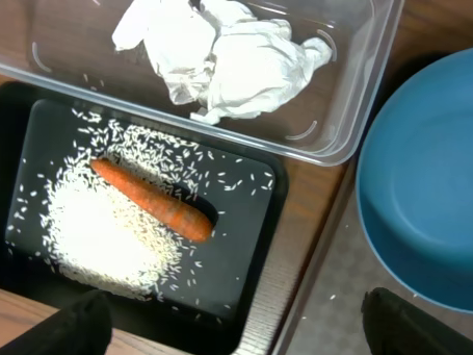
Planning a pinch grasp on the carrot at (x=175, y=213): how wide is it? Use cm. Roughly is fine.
The carrot at (x=175, y=213) has a width of 2 cm.
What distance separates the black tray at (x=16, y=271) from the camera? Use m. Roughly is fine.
Looking through the camera, the black tray at (x=16, y=271) is about 0.34 m away.
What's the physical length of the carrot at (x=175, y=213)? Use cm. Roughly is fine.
The estimated length of the carrot at (x=175, y=213) is 13 cm.
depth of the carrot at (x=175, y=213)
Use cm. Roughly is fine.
The carrot at (x=175, y=213) has a depth from the camera of 30 cm.
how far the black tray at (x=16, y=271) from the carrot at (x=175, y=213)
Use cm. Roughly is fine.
The actual distance between the black tray at (x=16, y=271) and the carrot at (x=175, y=213) is close to 19 cm.
